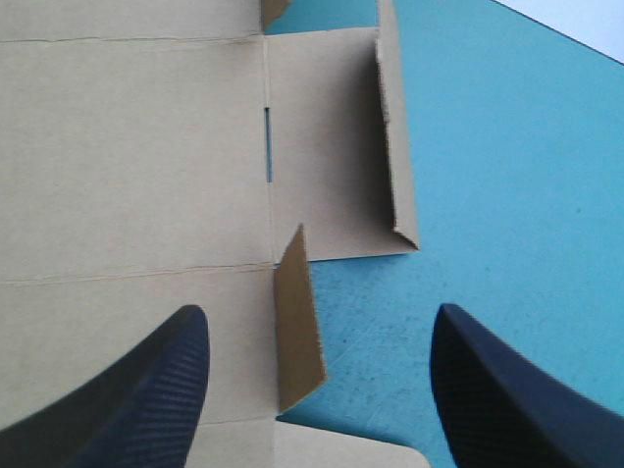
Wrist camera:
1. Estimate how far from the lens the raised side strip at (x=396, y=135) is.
33.3 centimetres.
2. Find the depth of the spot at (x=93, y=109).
35.7 centimetres.
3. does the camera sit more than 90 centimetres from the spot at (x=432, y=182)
No.
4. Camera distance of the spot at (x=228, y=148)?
36.2 centimetres.
